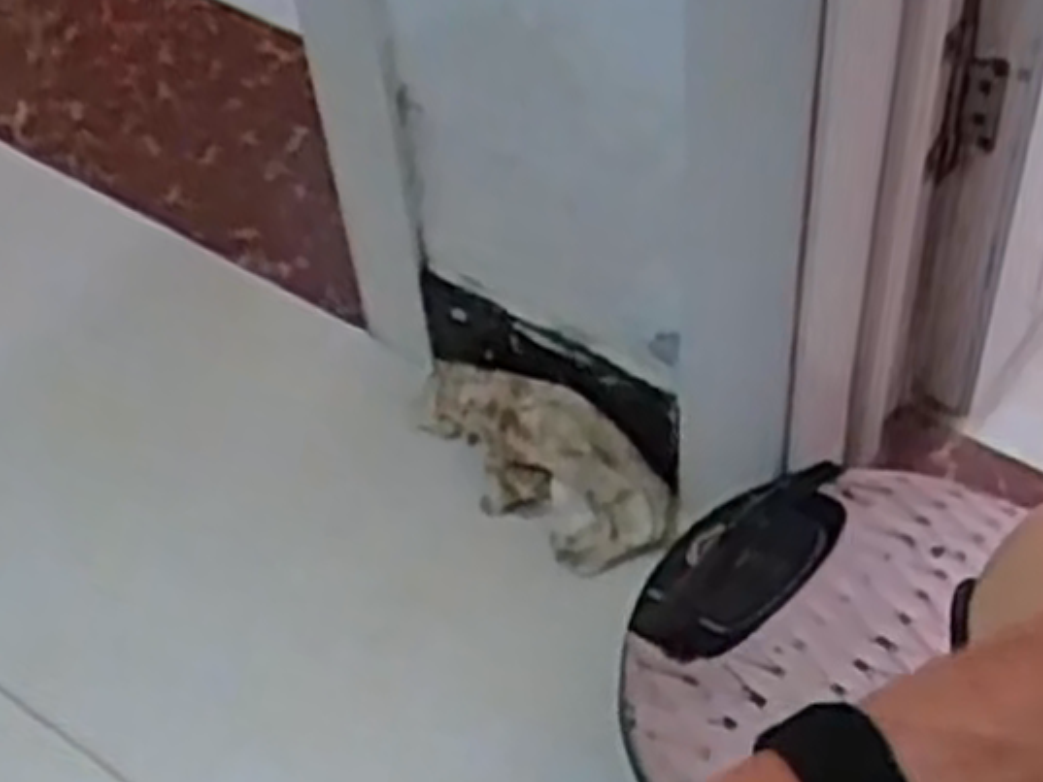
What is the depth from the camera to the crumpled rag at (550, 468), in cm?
98.0
